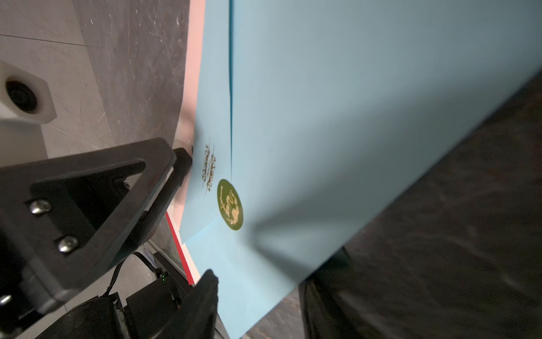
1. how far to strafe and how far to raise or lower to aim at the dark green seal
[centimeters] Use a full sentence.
Pointing the fingers straight at the dark green seal calls for a shift of 2.2 cm left and 1.2 cm up.
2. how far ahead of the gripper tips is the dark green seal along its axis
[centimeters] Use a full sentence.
The approach depth from the fingertips to the dark green seal is about 4.0 cm.
